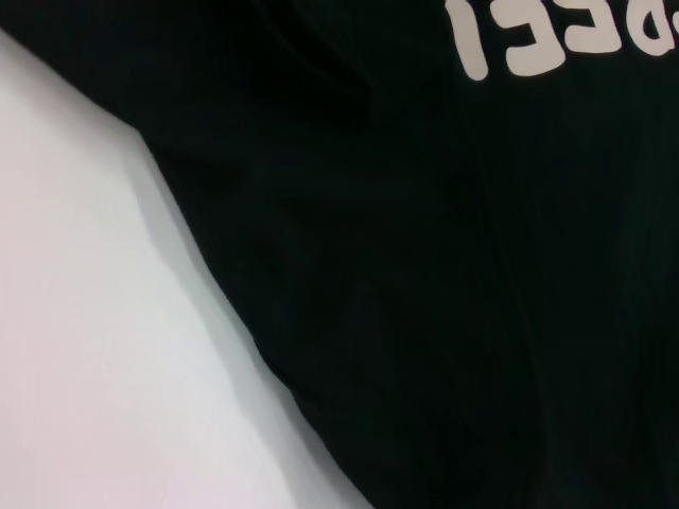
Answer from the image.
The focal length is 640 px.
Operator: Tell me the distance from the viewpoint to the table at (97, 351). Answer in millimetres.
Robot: 182
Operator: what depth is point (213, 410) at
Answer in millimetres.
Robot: 192
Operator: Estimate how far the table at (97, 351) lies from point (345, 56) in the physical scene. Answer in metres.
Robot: 0.133
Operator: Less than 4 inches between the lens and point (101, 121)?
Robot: no
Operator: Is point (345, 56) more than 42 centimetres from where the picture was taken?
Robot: no
